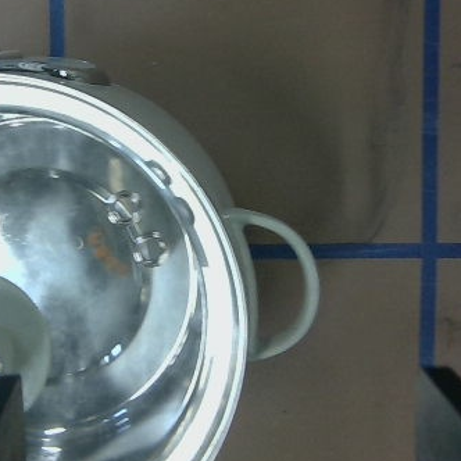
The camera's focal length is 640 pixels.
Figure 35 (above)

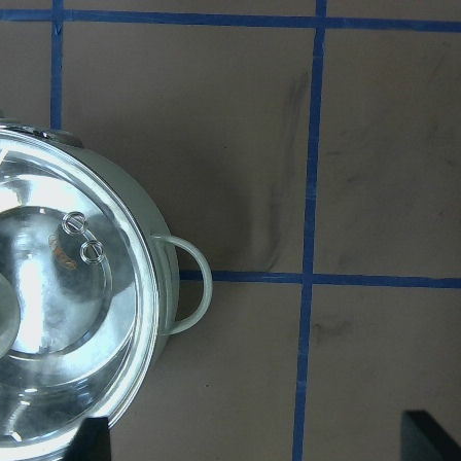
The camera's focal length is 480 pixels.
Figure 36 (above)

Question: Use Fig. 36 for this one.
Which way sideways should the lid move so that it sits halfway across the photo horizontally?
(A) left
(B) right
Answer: B

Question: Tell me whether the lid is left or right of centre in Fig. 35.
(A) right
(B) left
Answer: B

